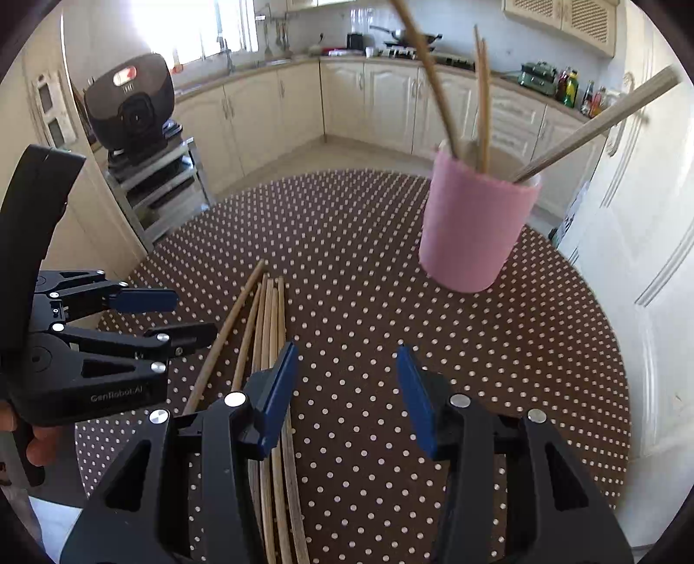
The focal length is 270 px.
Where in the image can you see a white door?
(642,217)

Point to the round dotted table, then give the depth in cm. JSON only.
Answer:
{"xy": [542, 347], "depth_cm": 18.1}

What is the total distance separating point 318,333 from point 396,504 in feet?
0.452

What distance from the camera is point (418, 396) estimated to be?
0.085 meters

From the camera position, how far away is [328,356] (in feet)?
0.624

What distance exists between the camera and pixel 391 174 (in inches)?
13.66

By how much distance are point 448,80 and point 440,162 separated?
62.83 inches

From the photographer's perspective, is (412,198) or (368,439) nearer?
(368,439)

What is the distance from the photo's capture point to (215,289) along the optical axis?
23.3 centimetres

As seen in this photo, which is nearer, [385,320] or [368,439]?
[368,439]

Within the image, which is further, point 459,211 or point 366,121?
point 366,121

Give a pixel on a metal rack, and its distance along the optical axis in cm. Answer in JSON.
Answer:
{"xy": [156, 182], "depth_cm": 67.0}

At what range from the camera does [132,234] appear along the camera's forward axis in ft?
1.056

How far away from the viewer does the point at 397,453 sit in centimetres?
14.2

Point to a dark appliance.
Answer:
[130, 100]

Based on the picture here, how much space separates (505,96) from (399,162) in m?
0.904

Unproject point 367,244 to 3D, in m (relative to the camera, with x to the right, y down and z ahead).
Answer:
(0.021, -0.038, 0.260)

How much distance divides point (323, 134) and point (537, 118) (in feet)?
5.341

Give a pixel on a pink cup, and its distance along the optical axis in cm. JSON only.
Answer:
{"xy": [473, 226], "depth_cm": 16.7}

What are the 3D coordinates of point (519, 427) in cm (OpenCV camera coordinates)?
(5.5, 4.6, 6.3)

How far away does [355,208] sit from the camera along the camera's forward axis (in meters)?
0.298

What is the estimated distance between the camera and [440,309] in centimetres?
21.2
